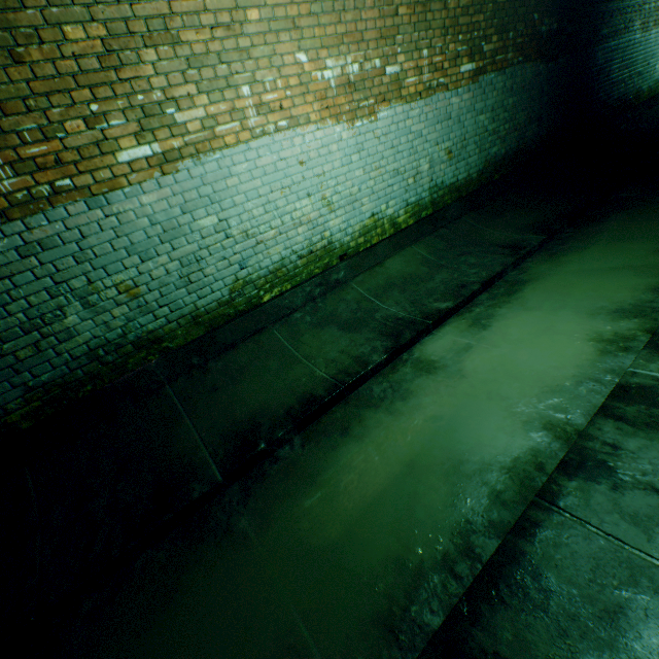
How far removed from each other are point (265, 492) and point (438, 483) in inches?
48.6

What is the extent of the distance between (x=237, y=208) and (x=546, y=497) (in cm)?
358

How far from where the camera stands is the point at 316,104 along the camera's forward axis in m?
3.82

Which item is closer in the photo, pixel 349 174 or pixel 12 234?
pixel 12 234

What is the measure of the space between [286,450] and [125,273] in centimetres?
224

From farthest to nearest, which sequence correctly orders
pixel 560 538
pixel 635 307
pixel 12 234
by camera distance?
pixel 635 307
pixel 12 234
pixel 560 538

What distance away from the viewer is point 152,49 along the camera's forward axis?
111 inches

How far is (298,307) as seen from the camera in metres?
4.16

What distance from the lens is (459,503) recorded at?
1938 mm

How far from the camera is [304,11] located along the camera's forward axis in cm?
341

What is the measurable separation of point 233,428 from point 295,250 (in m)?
2.23

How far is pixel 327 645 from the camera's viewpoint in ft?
5.10

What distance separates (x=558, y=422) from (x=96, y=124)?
4.22 meters

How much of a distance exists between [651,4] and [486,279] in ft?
33.8

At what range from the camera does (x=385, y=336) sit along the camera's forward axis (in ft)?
11.7

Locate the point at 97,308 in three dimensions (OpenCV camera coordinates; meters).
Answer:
(-2.16, -0.20, 3.06)

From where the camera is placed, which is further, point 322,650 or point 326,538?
point 326,538

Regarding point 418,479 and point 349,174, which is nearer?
point 418,479

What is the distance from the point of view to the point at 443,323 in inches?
146

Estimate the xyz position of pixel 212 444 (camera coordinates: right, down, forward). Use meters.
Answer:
(-1.01, 1.00, 2.86)

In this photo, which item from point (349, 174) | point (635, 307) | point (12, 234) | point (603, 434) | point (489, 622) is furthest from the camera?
point (349, 174)

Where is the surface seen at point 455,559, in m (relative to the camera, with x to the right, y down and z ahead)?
(0.65, 1.19, 1.70)

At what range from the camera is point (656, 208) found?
4.60 m
